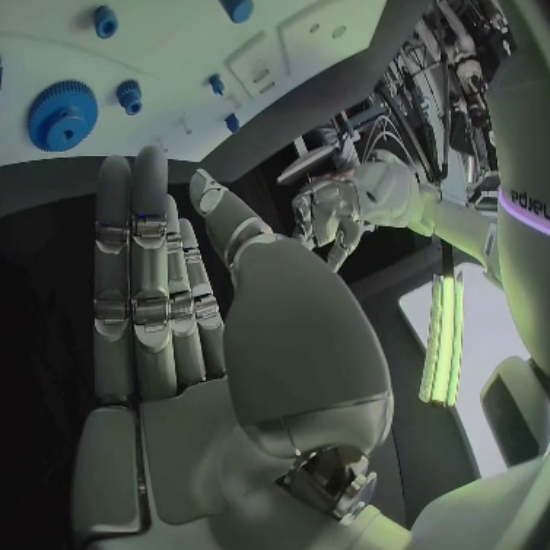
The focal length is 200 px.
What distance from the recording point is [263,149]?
1.868ft

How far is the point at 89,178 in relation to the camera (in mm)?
172

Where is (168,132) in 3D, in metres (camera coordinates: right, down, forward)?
(-0.138, -0.155, 0.209)

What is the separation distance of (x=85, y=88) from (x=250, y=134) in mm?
368

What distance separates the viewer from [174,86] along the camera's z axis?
0.478 feet

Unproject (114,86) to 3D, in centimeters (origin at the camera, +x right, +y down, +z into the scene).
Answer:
(-12.7, -12.6, 9.5)

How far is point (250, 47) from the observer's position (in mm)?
149

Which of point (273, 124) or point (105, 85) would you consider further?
point (273, 124)

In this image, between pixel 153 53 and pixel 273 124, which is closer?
pixel 153 53

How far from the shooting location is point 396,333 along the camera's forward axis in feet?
6.128

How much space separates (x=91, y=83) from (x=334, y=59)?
0.334 meters

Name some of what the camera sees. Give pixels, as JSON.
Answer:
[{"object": "gear", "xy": [59, 114]}]

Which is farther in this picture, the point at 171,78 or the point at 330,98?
the point at 330,98

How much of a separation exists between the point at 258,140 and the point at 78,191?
42.5 centimetres

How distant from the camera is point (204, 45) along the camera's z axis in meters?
0.122

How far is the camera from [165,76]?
4.95 inches

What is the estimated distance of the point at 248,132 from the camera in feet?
1.252

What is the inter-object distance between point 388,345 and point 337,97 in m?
1.937
